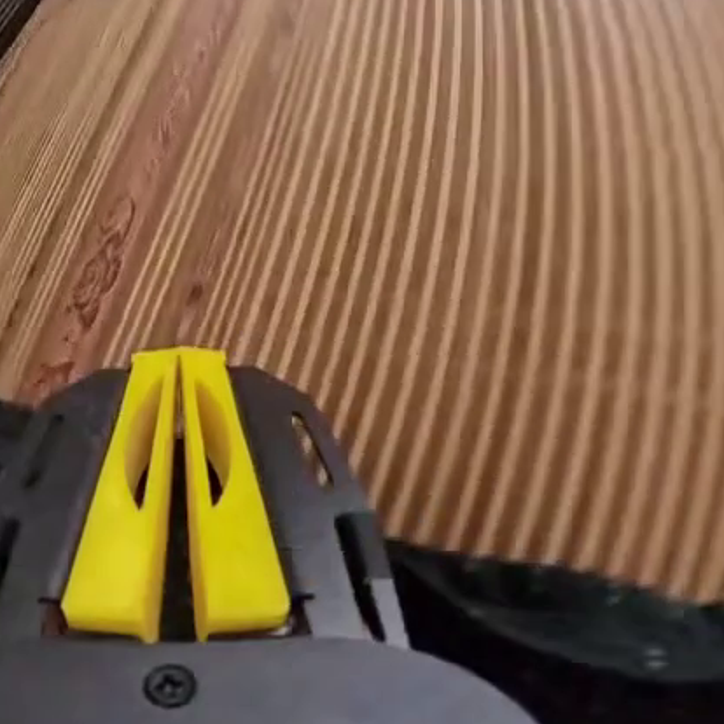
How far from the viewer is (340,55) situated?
0.353 metres

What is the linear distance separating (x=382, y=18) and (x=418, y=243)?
211mm

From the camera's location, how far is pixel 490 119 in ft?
0.950

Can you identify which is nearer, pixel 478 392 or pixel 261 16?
pixel 478 392

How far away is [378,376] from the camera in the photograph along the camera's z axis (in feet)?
0.889

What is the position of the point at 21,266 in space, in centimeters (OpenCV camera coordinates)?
(-36.5, -9.9, 44.1)

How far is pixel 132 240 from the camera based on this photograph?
1.243 ft

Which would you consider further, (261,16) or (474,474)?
(261,16)

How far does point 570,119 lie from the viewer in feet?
0.884

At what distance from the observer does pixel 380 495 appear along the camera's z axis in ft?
0.821

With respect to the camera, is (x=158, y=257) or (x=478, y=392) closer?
(x=478, y=392)

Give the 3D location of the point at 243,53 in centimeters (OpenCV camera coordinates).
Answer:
(-9.3, -28.9, 40.1)

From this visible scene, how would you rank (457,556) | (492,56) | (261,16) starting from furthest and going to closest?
(261,16) > (492,56) > (457,556)

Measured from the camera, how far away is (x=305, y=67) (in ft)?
1.193

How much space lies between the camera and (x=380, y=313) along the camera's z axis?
28.2 centimetres

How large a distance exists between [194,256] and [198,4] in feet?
1.199

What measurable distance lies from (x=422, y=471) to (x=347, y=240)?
0.143 metres

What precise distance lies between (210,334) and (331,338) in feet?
0.287

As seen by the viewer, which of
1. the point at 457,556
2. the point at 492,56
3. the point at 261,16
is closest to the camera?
the point at 457,556

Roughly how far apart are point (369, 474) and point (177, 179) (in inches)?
11.55

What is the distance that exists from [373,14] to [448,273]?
0.799ft

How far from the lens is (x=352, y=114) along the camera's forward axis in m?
0.331

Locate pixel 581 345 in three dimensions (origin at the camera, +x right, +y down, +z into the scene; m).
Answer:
(0.108, -0.005, 0.240)
